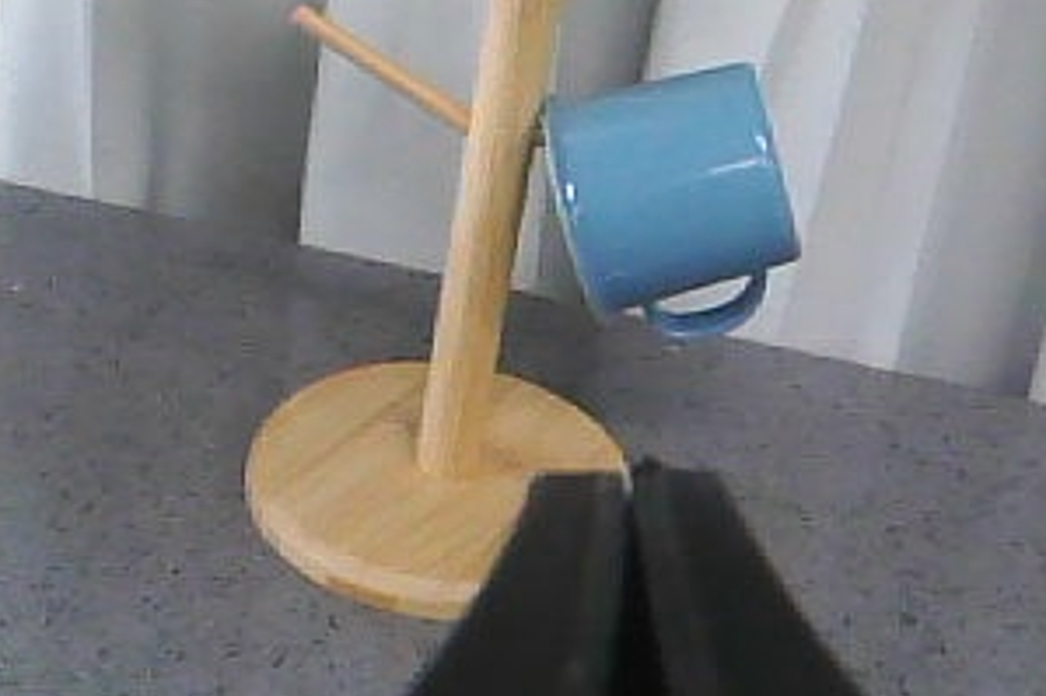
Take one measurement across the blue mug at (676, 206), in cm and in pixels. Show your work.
Physical span ≈ 6.6 cm
Edges: (567, 234), (781, 180)
Span in pixels = √((781 − 567)² + (234 − 180)²) = 221 px
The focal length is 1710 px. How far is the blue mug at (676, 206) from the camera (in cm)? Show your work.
Depth = focal length × physical span / span in pixels = 1710 × 6.6 / 221 = 51.1 cm
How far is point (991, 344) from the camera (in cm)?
71.2
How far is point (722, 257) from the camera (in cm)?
52.1
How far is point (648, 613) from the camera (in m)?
0.094
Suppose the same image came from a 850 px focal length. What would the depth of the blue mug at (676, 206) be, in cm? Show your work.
Depth = focal length × physical span / span in pixels = 850 × 6.6 / 221 = 25.4 cm
